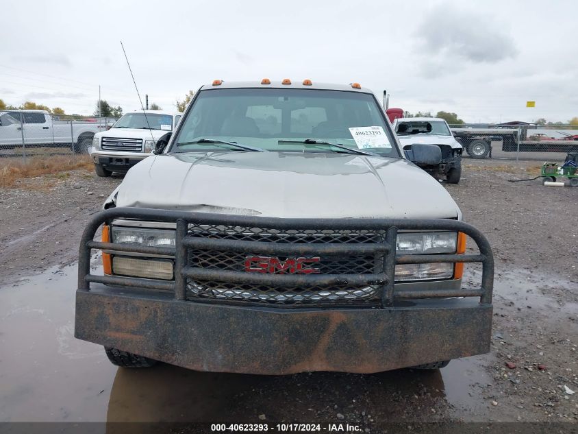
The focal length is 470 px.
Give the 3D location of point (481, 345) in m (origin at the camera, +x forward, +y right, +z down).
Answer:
(2.29, 0.95, 0.63)

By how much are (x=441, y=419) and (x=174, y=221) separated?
6.08 ft

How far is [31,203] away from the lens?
28.6 ft

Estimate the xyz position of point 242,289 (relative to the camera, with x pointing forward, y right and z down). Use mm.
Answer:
(2231, -221, 347)

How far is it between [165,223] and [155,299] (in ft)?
1.26

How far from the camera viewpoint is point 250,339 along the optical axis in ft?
6.98

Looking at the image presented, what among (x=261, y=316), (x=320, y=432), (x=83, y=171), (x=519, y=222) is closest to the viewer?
(x=261, y=316)

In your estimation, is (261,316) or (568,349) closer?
(261,316)

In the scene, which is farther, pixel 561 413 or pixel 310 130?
pixel 310 130

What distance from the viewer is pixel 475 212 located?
8513 millimetres

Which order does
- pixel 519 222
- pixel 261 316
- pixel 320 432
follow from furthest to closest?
pixel 519 222 > pixel 320 432 > pixel 261 316

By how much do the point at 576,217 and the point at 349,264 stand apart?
767 cm

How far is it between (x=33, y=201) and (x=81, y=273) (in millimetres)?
7717

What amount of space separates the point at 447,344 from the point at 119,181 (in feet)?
37.6

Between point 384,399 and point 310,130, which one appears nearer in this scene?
point 384,399

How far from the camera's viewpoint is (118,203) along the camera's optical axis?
2.48 meters

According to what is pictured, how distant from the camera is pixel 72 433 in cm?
247

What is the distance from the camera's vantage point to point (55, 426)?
251 centimetres

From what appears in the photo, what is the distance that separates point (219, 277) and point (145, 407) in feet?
3.72

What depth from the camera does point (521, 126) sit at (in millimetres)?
21196

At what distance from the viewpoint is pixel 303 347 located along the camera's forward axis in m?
2.15

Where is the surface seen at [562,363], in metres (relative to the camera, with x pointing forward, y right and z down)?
(3.28, 1.92, 1.03)

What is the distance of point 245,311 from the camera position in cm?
212
